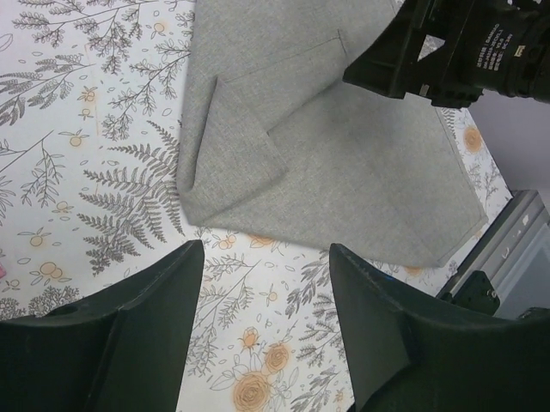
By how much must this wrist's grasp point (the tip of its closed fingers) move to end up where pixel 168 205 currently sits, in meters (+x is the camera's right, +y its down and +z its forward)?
(-0.092, -0.021, 0.166)

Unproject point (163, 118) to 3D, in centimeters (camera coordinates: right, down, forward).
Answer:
(-9.9, -8.5, 31.7)

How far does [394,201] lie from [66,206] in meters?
0.362

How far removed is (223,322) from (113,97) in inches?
9.21

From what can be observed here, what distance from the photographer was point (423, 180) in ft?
1.487

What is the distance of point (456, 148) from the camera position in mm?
485

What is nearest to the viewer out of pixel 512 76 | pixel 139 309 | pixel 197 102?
pixel 139 309

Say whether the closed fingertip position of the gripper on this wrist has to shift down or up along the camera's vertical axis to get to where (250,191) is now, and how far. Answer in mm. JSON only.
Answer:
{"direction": "up", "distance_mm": 36}

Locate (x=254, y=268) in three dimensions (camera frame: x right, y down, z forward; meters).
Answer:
(-0.014, 0.061, 0.347)

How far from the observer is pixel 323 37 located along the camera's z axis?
397mm

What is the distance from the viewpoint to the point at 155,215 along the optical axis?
310 millimetres

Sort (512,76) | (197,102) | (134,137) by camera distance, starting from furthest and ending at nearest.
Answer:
(197,102), (134,137), (512,76)

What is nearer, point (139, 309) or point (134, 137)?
point (139, 309)

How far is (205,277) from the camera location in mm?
326

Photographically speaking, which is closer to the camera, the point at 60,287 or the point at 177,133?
the point at 60,287

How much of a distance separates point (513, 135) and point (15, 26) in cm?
63.6

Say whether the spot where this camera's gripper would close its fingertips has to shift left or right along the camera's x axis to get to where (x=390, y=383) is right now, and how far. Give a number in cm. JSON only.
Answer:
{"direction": "right", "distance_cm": 2.9}

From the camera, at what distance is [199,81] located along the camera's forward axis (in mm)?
332

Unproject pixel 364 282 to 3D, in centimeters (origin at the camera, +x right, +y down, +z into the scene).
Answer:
(2.7, 2.1, 9.6)

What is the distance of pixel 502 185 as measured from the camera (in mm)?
526

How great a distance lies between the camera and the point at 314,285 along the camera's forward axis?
1.232ft

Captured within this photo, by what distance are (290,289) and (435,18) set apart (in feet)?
0.912

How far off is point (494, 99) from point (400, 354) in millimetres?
564

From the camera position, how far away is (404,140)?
1.453ft

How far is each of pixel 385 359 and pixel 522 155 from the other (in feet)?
1.964

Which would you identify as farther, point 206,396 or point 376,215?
point 376,215

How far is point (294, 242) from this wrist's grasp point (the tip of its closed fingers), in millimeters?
216
